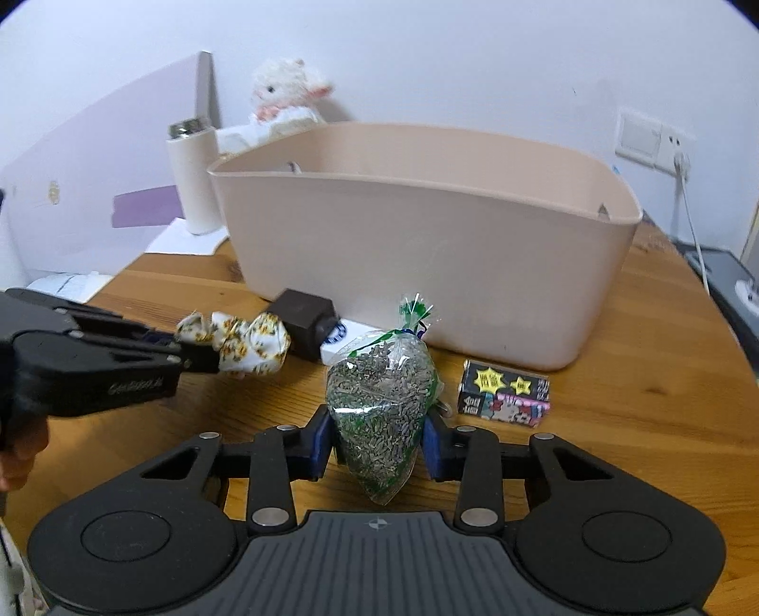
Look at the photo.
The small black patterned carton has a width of three centimetres.
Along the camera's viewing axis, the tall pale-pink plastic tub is nineteen centimetres out.
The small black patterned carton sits nineteen centimetres from the camera.
